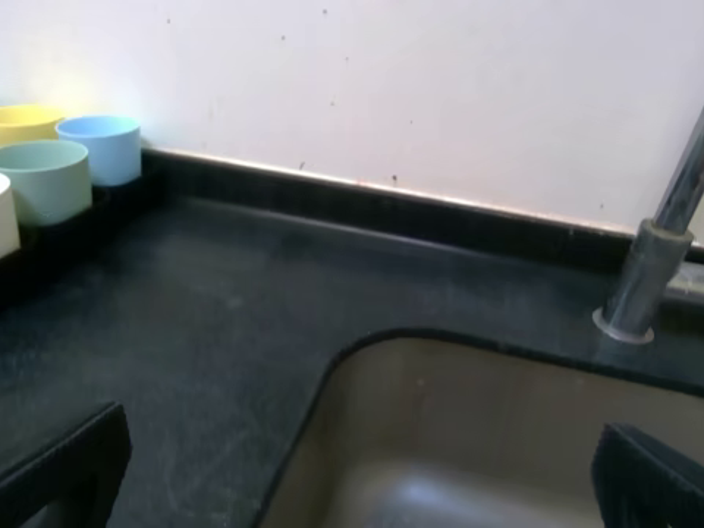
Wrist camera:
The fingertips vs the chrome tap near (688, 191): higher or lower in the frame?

Lower

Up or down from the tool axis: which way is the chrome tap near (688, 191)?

Down

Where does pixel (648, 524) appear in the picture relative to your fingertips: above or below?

Below

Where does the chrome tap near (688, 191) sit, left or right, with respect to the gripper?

Right

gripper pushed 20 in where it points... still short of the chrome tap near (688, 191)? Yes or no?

No

